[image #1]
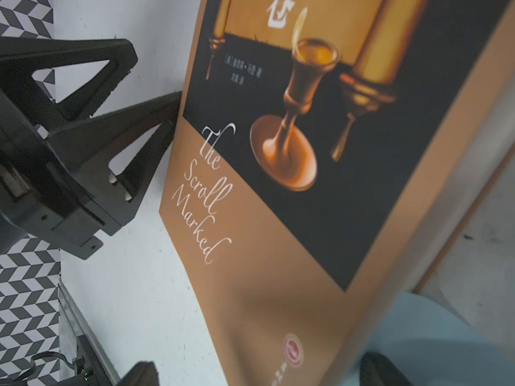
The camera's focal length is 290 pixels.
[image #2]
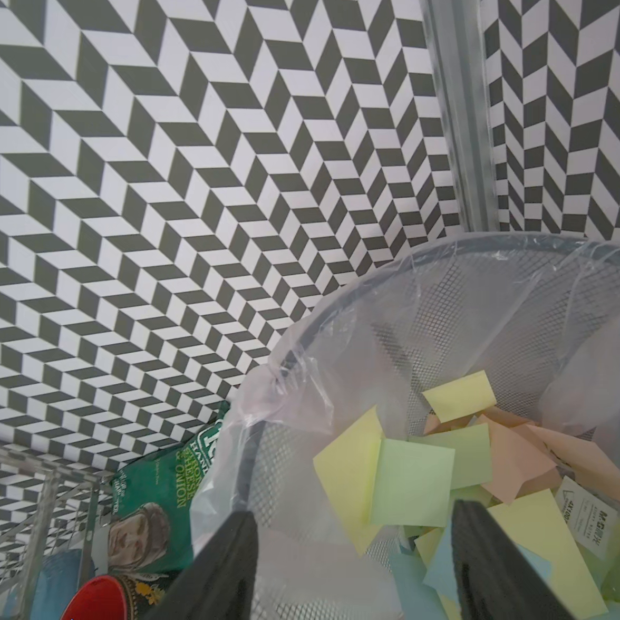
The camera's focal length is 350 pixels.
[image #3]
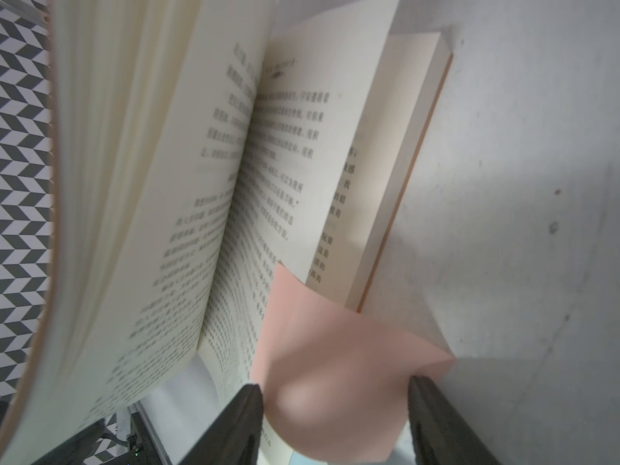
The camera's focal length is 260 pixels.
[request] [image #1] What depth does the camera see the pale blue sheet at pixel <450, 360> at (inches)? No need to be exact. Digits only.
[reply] 3
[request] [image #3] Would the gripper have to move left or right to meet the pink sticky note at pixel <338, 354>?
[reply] right
